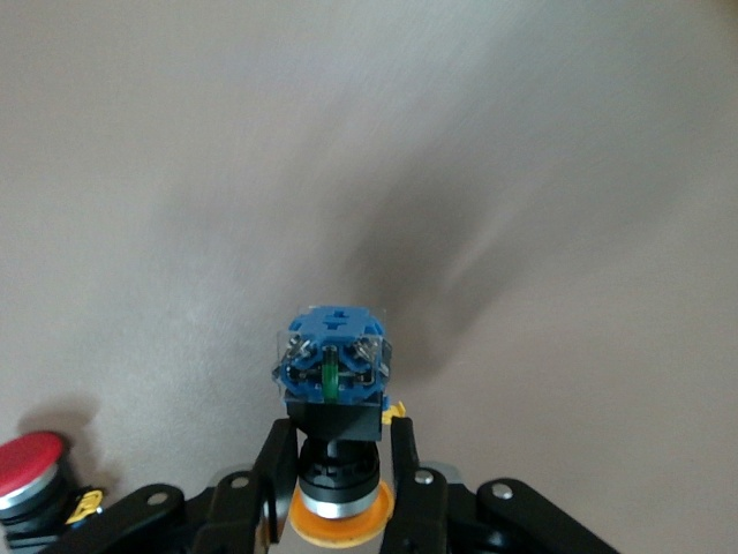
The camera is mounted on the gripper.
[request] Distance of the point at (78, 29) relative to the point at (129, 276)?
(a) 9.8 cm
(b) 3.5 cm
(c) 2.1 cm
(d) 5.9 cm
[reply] (a)
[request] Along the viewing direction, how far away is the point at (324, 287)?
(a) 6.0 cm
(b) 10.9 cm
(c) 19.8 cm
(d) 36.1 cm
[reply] (c)
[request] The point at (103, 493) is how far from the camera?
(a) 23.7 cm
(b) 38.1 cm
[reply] (a)
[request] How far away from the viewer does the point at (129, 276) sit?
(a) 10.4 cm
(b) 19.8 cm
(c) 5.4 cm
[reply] (b)
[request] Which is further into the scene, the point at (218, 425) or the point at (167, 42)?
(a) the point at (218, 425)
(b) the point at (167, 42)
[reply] (a)
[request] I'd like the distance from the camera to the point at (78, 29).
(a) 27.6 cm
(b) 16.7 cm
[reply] (b)
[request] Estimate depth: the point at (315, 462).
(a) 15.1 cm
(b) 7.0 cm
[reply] (a)
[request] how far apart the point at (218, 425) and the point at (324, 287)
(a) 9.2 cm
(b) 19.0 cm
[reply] (a)
